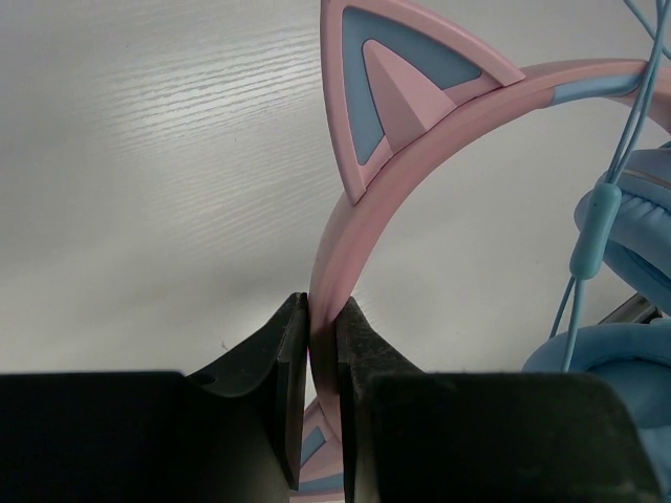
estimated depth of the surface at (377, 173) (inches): 4
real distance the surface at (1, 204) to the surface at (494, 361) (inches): 16
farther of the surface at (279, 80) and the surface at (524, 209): surface at (524, 209)
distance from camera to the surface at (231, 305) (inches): 11
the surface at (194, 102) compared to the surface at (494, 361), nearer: surface at (194, 102)
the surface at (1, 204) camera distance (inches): 9
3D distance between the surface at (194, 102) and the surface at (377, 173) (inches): 8
